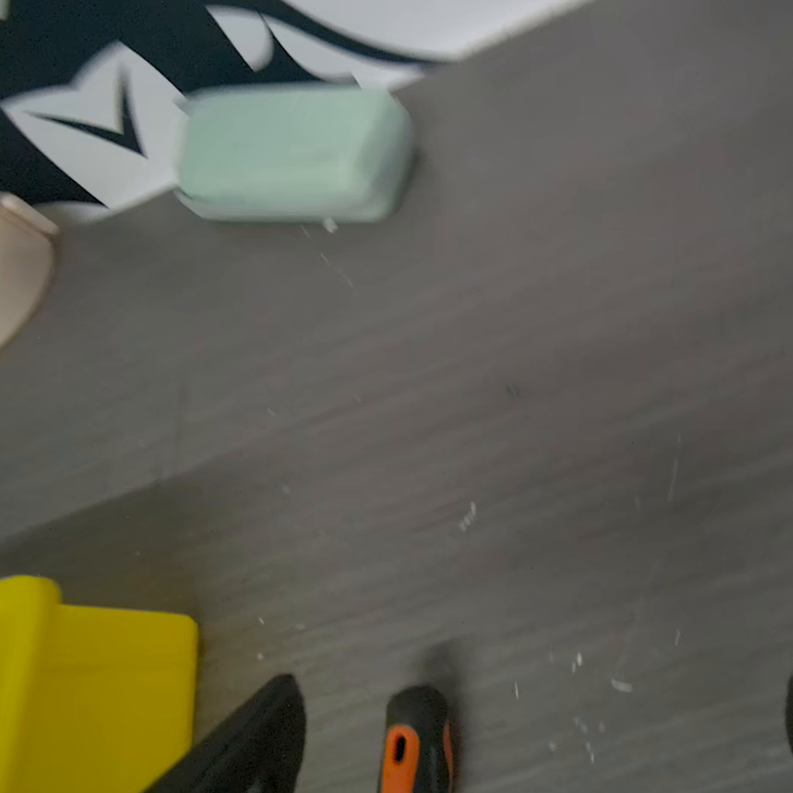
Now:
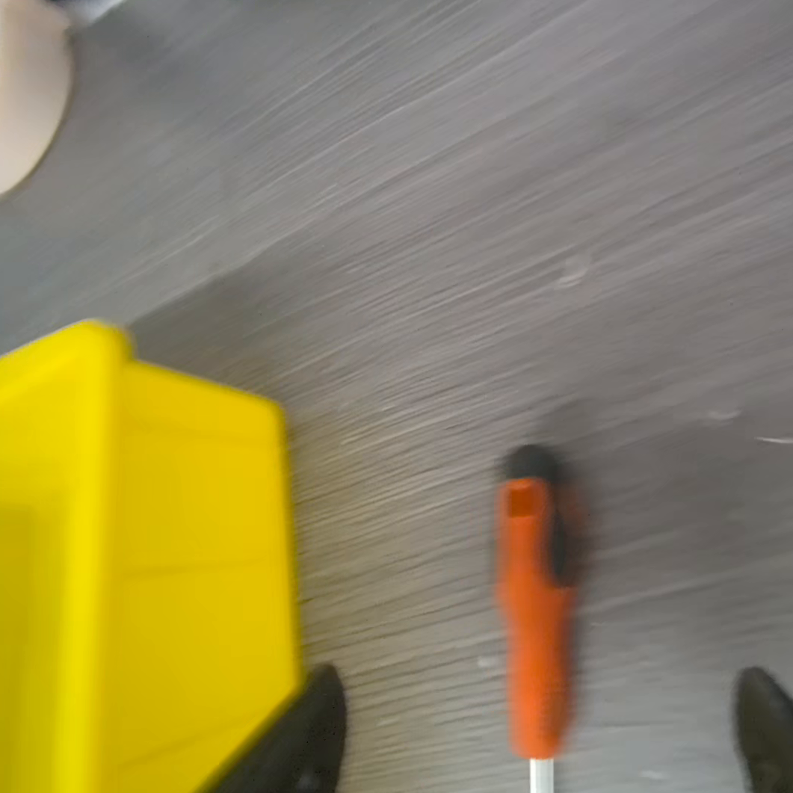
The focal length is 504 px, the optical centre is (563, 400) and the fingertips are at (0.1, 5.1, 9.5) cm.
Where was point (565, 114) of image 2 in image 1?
[473, 378]
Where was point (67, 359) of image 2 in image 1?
[2, 606]
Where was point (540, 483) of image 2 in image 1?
[418, 734]
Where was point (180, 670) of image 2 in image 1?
out of view
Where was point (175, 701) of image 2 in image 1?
out of view
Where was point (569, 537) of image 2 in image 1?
[445, 775]
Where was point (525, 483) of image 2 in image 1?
[406, 731]
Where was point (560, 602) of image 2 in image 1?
out of view
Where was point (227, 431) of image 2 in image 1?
[145, 657]
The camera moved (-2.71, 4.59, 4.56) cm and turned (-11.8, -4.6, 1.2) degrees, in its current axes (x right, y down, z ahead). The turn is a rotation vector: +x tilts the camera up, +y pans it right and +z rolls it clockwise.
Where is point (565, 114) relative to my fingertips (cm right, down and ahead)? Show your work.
Match in image 1: (473, 378)
Lens distortion: small, but non-square pixels can throw off triangulation
Estimated depth ≈ 20.3 cm
Right of the camera ≈ 0.1 cm
Down from the camera ≈ -10.8 cm
From the fingertips = (right, down, depth) − fingertips = (0.1, -10.8, 20.3) − (0.1, 5.1, 9.5) = (0.0, -15.9, 10.8) cm
Between the fingers? no
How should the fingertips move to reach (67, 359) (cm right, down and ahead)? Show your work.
Match in image 1: (2, 606)
Lens distortion: small, but non-square pixels can throw off triangulation
Estimated depth ≈ 15.6 cm
Right of the camera = (x − centre x) × depth / focal length = (67 − 563) × 15.6 / 504 = -15.4 cm
Down from the camera = (y − centre y) × depth / focal length = (359 − 400) × 15.6 / 504 = -1.3 cm
From the fingertips = (right, down, depth) − fingertips = (-15.4, -1.3, 15.6) − (0.1, 5.1, 9.5) = (-15.5, -6.4, 6.1) cm
Between the fingers? no
